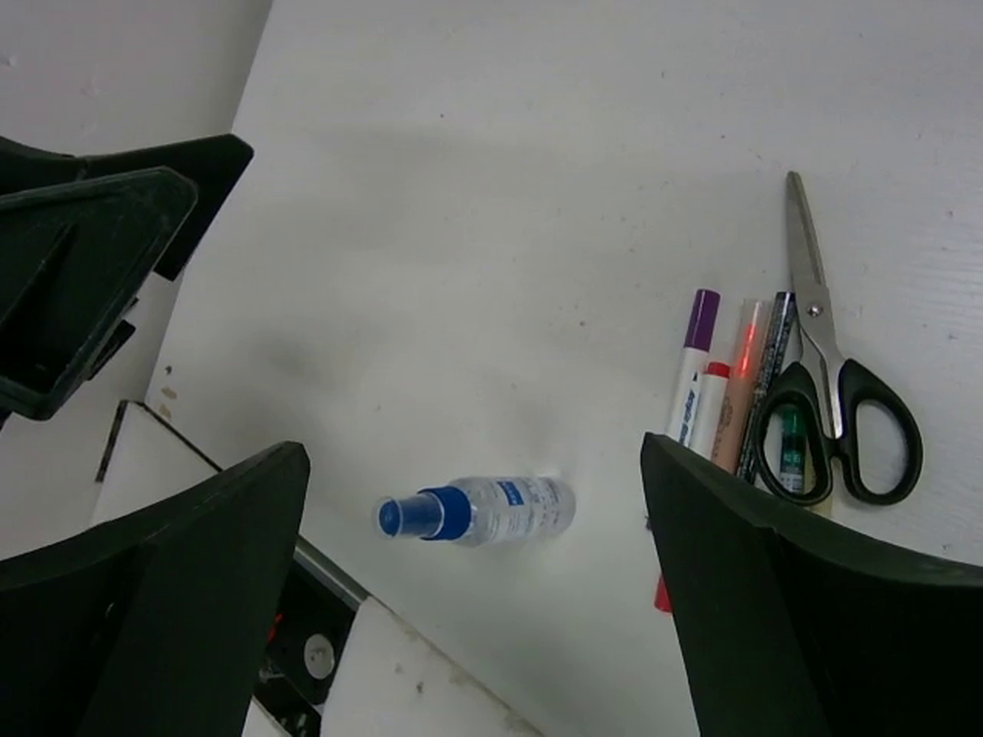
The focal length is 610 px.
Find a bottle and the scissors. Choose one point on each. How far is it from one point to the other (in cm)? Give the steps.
Bottle: pixel (479, 510), depth ≈ 26.7 cm
Scissors: pixel (824, 384), depth ≈ 26.0 cm
Gap across the image ≈ 15.9 cm
Depth gap = 26.7 - 26.0 = 0.7 cm
Total distance = √(gap across the image² + depth gap²) = √(15.9² + 0.7²) = 15.9 cm
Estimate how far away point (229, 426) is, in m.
0.535
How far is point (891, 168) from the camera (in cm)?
26.8
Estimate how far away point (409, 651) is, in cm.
38.2
